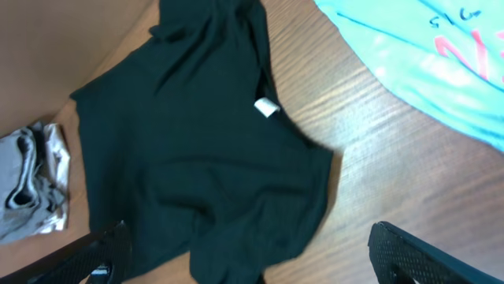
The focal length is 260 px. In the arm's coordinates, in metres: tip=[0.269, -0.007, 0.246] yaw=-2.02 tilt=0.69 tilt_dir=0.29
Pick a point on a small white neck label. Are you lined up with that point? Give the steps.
Small white neck label: pixel (263, 103)
Going straight down, the gripper lands at: (350, 180)
Gap right in the image ≈ -0.107 m
Gap up in the image ≈ 0.102 m
Image right, in the arm's axes = (cos(yaw), sin(yaw)) = (cos(-2.02), sin(-2.02)) = (-0.434, -0.901)
Image up, in the arm's axes = (-sin(yaw), cos(yaw)) = (0.901, -0.434)
Move = gap right × image right + gap up × image up = -0.107 × (-0.434, -0.901) + 0.102 × (0.901, -0.434) = (0.138, 0.052) m
Goal = tip + move = (0.269, -0.007) + (0.138, 0.052) = (0.407, 0.045) m
Distance to move = √(0.138² + 0.052²) = 0.147 m
Lined up (within 0.02 m)? 0.147 ≥ 0.02, so no
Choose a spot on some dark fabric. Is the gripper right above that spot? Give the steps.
Dark fabric: pixel (207, 172)
Going straight down, the gripper lands at: (350, 180)
Gap right in the image ≈ -0.224 m
Gap up in the image ≈ 0.002 m
Image right, in the arm's axes = (cos(yaw), sin(yaw)) = (cos(-2.02), sin(-2.02)) = (-0.434, -0.901)
Image up, in the arm's axes = (-sin(yaw), cos(yaw)) = (0.901, -0.434)
Move = gap right × image right + gap up × image up = -0.224 × (-0.434, -0.901) + 0.002 × (0.901, -0.434) = (0.099, 0.201) m
Goal = tip + move = (0.269, -0.007) + (0.099, 0.201) = (0.368, 0.194) m
Distance to move = √(0.099² + 0.201²) = 0.224 m
Lined up (within 0.02 m)? 0.224 ≥ 0.02, so no
